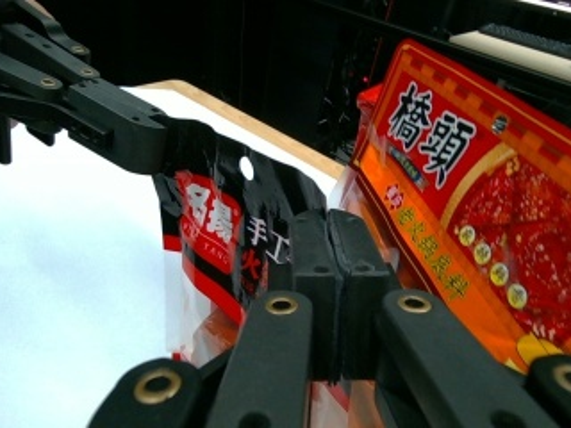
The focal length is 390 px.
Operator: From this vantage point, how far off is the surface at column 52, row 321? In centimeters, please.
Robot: 30.5 centimeters.
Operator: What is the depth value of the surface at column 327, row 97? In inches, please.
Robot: 71.4 inches.
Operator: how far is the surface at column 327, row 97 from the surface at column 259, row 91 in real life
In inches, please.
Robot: 12.7 inches.
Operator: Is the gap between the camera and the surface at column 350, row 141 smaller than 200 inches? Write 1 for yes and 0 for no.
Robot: 1
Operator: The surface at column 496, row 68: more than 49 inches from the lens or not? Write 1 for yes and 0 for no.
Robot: 0
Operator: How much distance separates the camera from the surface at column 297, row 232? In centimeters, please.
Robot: 9.3 centimeters.
